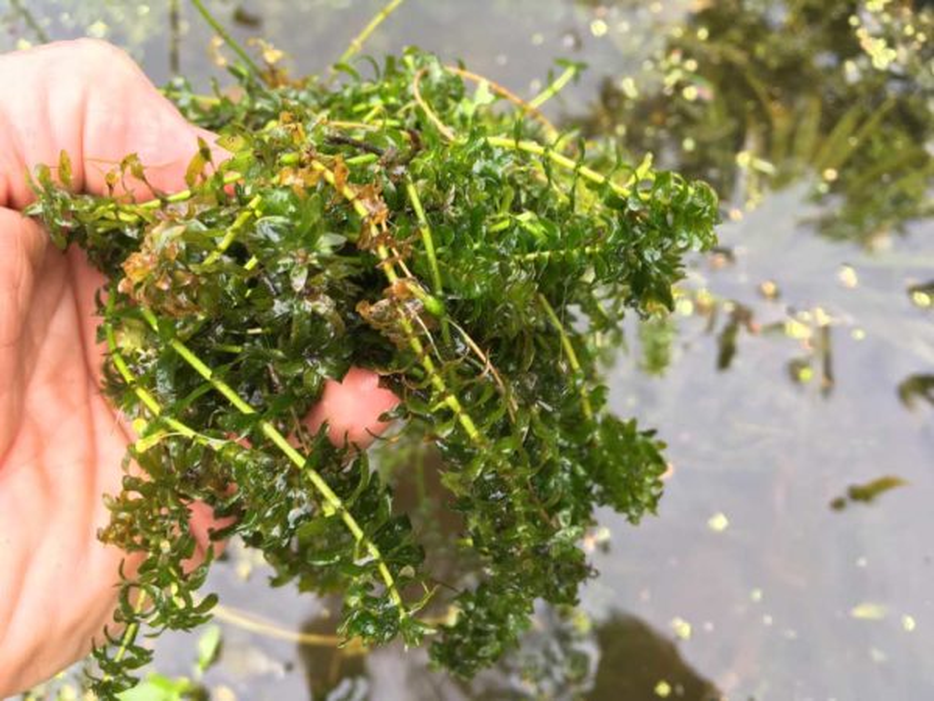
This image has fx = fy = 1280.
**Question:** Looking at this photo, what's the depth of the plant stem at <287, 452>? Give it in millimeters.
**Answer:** 266 mm

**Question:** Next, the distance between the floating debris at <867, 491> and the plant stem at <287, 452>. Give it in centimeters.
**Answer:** 26.6 cm

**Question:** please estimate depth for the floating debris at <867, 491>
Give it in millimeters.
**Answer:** 458 mm

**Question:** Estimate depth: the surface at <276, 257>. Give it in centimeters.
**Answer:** 24.5 cm

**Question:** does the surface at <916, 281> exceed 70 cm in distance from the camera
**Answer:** no

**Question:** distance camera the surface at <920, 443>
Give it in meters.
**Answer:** 0.463 m

